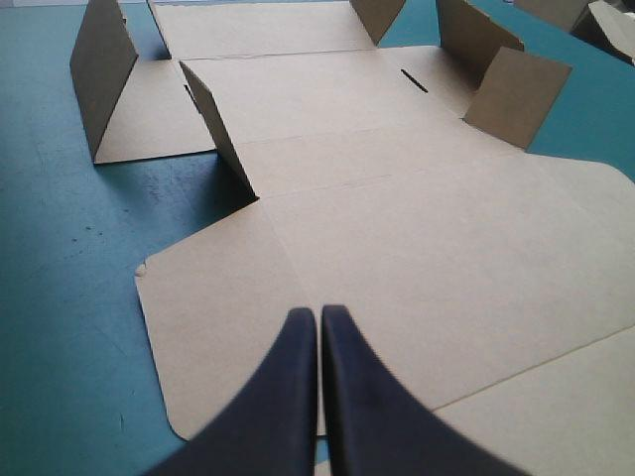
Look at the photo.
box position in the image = [397, 228]
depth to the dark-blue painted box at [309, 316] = not visible
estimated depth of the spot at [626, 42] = 1148 millimeters
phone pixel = phone not found
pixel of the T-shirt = not in view
